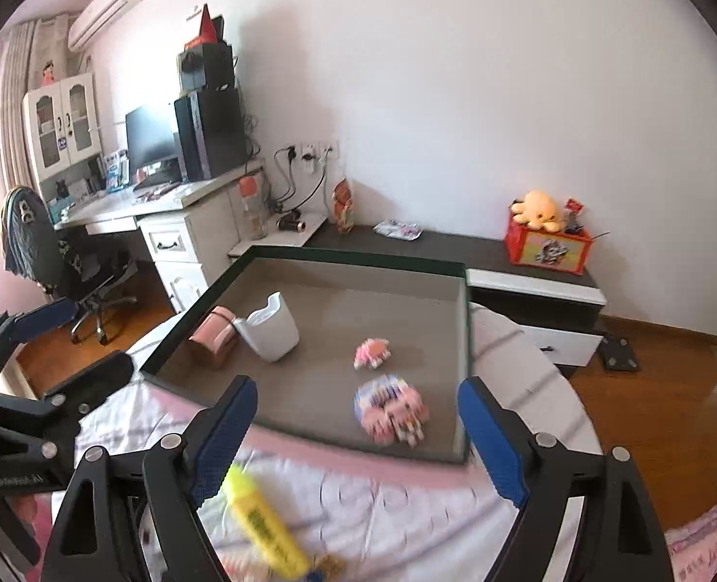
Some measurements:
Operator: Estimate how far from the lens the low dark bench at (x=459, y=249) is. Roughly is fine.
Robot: It's about 1122 mm away.
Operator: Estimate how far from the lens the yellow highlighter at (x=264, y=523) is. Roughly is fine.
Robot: It's about 154 mm away.
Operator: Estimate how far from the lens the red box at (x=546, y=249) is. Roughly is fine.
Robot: It's about 954 mm away.
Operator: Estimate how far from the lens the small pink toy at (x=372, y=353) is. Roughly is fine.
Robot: It's about 273 mm away.
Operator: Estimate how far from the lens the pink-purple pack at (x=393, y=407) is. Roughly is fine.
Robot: It's about 219 mm away.
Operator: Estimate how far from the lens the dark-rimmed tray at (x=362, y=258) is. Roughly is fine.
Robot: It's about 361 mm away.
